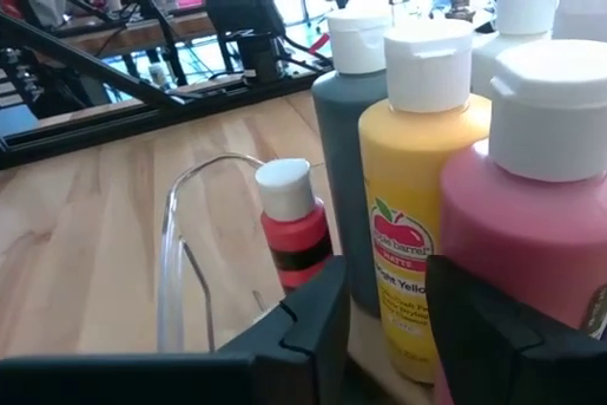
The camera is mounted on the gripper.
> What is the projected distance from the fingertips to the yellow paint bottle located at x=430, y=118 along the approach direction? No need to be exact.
2 cm
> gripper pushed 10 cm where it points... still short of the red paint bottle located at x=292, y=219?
nope
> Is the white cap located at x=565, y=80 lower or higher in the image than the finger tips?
higher
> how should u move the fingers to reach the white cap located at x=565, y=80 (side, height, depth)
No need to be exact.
right by 3 cm, then up by 5 cm, then back by 2 cm
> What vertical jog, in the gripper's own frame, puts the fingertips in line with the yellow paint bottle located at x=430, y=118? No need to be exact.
up by 4 cm
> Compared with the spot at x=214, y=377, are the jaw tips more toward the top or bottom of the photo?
top
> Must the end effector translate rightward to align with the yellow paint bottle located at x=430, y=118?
yep
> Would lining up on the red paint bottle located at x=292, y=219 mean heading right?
nope
